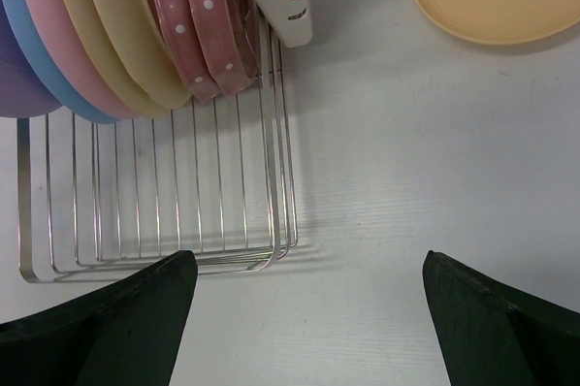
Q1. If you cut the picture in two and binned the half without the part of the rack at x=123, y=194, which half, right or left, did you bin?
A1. Right

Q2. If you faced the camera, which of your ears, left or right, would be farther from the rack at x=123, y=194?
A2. Left

